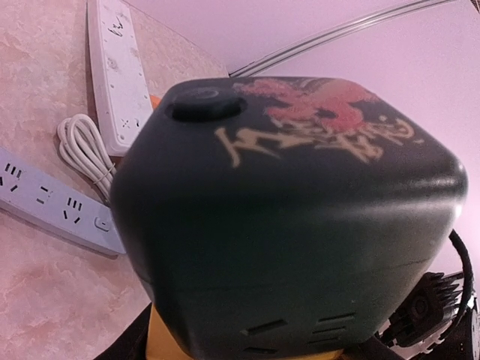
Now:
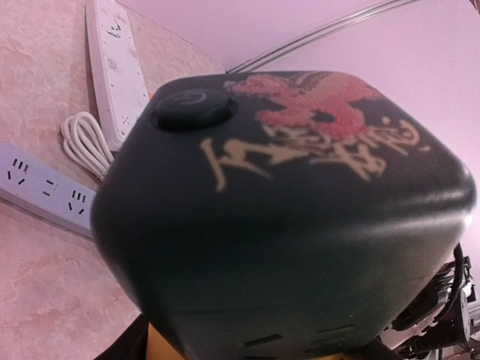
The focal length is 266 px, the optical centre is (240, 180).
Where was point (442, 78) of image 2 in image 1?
[447, 87]
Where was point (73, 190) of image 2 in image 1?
[69, 197]
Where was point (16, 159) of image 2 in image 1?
[8, 164]
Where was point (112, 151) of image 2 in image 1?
[110, 156]
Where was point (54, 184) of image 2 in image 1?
[48, 191]
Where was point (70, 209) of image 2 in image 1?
[66, 218]
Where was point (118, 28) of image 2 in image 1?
[120, 26]
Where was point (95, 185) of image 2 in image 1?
[92, 191]
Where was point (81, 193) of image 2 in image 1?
[77, 201]
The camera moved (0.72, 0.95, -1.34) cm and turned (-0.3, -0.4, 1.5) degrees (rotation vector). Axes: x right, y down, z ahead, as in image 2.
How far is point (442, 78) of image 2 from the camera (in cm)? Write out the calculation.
Match in image 1: (447, 87)
Lens distortion: too large to triangulate
Depth by eye ≈ 60.7 cm
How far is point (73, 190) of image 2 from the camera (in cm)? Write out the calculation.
Match in image 1: (69, 197)
Lens distortion: too large to triangulate
Depth by eye ≈ 23.1 cm
